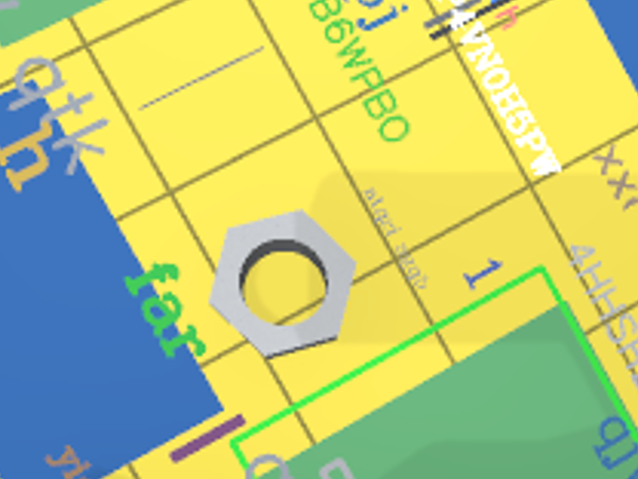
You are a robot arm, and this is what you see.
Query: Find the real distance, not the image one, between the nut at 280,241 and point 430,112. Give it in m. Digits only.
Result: 0.046
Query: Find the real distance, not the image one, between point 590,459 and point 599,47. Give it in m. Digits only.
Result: 0.092
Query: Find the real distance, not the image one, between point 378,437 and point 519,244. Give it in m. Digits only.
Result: 0.052
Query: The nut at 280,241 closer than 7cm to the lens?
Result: no
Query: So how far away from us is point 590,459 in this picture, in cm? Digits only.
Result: 17.1
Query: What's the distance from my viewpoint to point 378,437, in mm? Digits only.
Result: 171
